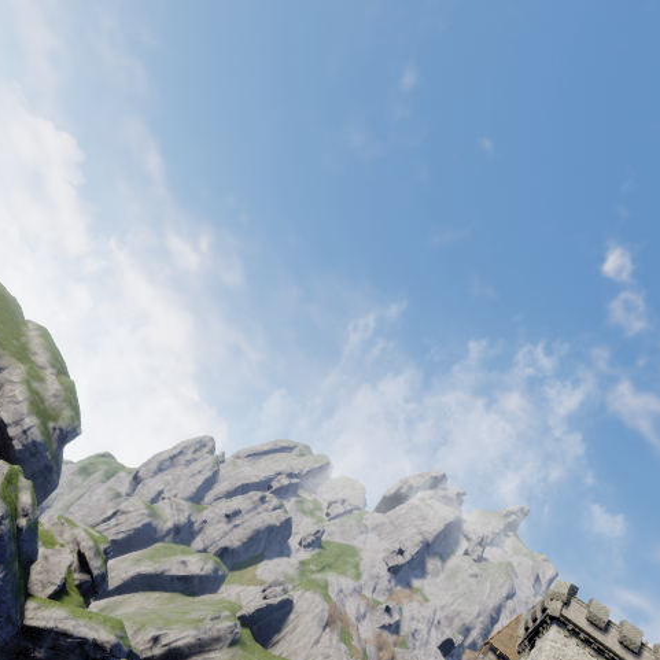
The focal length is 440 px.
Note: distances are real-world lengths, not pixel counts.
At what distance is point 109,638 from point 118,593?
3676 centimetres

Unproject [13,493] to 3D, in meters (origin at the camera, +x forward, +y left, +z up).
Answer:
(45.91, 32.57, -16.99)

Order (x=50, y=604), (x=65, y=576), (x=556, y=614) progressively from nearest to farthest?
(x=556, y=614) → (x=50, y=604) → (x=65, y=576)

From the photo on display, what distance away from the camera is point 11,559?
143 feet

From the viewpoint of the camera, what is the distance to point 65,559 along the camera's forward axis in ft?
168

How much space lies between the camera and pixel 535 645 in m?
36.8

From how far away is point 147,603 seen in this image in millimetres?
77117

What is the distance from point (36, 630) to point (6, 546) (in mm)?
9577

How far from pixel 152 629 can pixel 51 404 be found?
125 ft

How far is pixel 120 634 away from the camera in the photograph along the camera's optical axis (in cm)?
4748

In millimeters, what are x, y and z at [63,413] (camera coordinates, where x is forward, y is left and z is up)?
(73271, 43582, -14002)

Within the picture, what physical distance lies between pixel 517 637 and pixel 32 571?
53899 mm

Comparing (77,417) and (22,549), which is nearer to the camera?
(22,549)

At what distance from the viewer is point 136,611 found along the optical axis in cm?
7359

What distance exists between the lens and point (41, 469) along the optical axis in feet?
222

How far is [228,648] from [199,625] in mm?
6450

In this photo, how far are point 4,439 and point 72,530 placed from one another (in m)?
17.3

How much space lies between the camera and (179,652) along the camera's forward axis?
6381 centimetres

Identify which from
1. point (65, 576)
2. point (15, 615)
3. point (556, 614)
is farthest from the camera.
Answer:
point (65, 576)

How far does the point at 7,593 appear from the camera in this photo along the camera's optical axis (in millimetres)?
42629

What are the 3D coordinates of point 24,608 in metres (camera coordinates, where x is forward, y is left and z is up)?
(45.02, 31.08, -28.53)

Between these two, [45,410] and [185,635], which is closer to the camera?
[185,635]

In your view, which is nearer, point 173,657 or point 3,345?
point 173,657
